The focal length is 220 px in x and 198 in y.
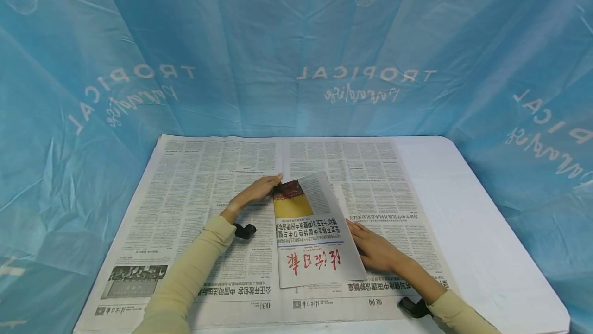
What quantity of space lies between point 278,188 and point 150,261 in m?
0.344

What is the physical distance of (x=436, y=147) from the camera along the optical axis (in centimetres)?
75.5

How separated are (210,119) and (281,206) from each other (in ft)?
1.190

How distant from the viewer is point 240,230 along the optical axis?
1.582 feet

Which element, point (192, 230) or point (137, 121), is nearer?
point (192, 230)

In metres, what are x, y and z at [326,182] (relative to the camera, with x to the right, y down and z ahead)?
(0.069, 0.040, 0.492)

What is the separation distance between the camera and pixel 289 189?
22.37 inches

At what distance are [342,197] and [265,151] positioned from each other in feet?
0.928

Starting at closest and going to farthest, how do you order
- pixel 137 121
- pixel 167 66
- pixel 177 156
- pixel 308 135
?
pixel 167 66 → pixel 137 121 → pixel 177 156 → pixel 308 135

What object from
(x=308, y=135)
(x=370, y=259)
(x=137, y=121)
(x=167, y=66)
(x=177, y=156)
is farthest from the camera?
(x=308, y=135)

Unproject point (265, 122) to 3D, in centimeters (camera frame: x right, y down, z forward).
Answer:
(-9.3, -15.3, 69.4)

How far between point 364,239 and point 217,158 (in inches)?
18.75

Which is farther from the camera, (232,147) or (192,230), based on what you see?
(232,147)

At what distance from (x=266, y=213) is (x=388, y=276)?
12.86 inches

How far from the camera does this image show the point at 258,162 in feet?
2.196

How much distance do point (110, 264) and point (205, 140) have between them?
421mm

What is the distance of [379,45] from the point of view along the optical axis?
0.527 meters

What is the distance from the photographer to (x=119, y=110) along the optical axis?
539 millimetres

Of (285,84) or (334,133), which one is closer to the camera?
(285,84)

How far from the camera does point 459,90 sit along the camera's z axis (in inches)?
25.10

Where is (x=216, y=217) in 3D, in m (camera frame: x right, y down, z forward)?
(-0.159, 0.116, 0.444)

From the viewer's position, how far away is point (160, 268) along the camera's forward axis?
48.6 centimetres

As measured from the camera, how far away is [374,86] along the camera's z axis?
2.034 feet
